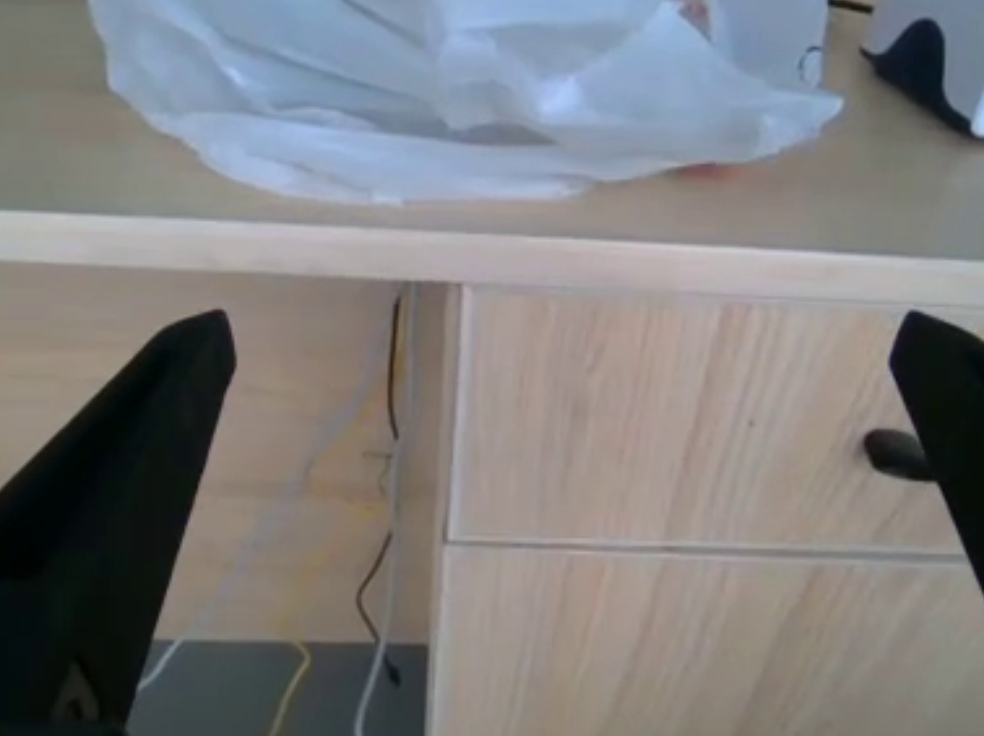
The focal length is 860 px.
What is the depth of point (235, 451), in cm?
96.1
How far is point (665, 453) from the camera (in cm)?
33.6
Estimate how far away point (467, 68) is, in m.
0.194
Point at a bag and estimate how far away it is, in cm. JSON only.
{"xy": [430, 19], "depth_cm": 19.6}
